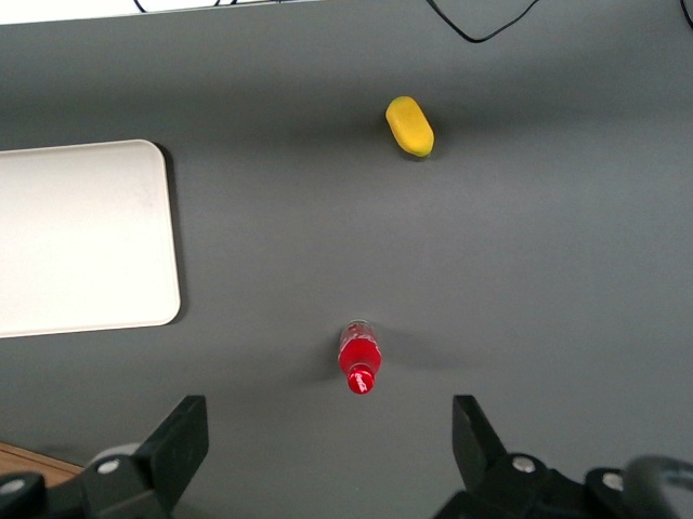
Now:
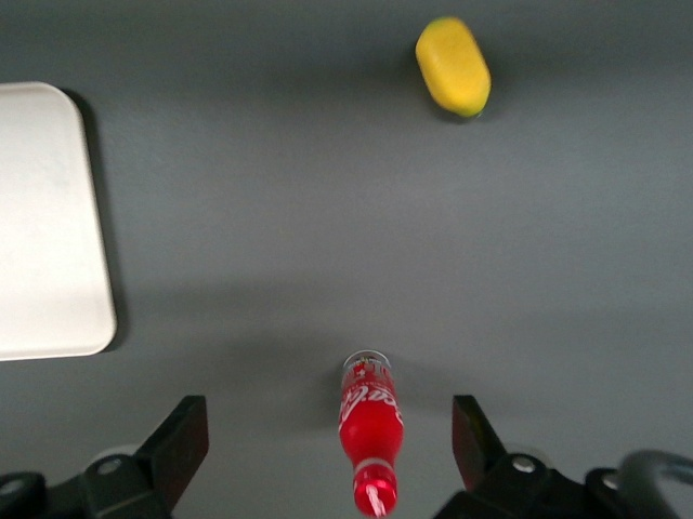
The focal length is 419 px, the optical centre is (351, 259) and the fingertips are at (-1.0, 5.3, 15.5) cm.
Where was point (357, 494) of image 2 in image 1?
[349, 380]
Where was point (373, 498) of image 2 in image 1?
[358, 380]
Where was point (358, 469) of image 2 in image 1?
[350, 368]
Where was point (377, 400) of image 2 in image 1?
[363, 338]
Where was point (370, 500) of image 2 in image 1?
[357, 380]
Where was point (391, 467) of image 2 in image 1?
[371, 368]
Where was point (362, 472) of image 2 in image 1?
[352, 369]
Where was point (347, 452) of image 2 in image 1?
[343, 366]
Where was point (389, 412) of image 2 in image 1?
[371, 345]
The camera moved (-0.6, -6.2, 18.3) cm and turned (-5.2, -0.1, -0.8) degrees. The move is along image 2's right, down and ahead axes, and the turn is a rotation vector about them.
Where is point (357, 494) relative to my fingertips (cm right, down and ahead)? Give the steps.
Same point in image 1: (349, 380)
Lens distortion: small
Corrected for the turn = (349, 380) rotated by (5.2, 0.1, 0.8) degrees = (348, 340)
Parallax in y = 340 - 494 = -154 px
Pixels from centre = 340 - 259 = 81 px
Depth = (focal length * move down - pixels from centre * move ahead) / parallax = (419 * (-6.2) - 81 * 18.3) / (-154) = (-2597.8 - 1482.3) / (-154) = -4080.1 / (-154) = 26.5 cm
Right of the camera = (x - centre x) * depth / focal length = (357 - 351) * 26.5 / 419 = 0.4 cm
Down from the camera = (y - centre y) * depth / focal length = (494 - 259) * 26.5 / 419 = 14.9 cm
From the fingertips = (right, down, depth) - fingertips = (0.4, 14.9, 26.5) - (-1.0, 5.3, 15.5) = (1.4, 9.6, 11.0) cm
Is that point where the fingertips would close? no
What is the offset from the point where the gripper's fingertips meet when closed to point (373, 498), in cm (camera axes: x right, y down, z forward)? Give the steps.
Same point in image 1: (358, 380)
Lens distortion: small
Corrected for the turn = (358, 380) rotated by (5.2, 0.1, 0.8) degrees = (357, 340)
Parallax in y = 340 - 498 = -158 px
Pixels from centre = 340 - 259 = 81 px
Depth = (focal length * move down - pixels from centre * move ahead) / parallax = (419 * (-6.2) - 81 * 18.3) / (-158) = (-2597.8 - 1482.3) / (-158) = -4080.1 / (-158) = 25.8 cm
Right of the camera ≈ 1.3 cm
Down from the camera ≈ 14.9 cm
From the fingertips = (right, down, depth) - fingertips = (1.3, 14.9, 25.8) - (-1.0, 5.3, 15.5) = (2.3, 9.6, 10.3) cm
Is that point where the fingertips would close? no
